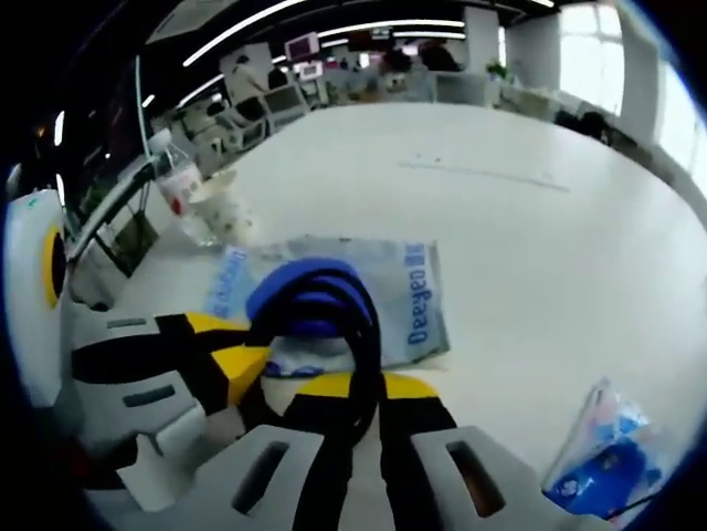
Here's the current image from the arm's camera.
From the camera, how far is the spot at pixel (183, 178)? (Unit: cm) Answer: 20.6 cm
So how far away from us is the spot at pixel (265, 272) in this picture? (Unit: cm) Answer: 21.5 cm
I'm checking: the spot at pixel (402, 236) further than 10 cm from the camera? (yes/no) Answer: Yes
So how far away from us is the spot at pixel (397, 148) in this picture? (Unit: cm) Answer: 38.5 cm
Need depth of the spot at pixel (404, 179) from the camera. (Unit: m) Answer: 0.307 m
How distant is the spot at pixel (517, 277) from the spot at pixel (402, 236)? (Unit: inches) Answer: 4.7 in
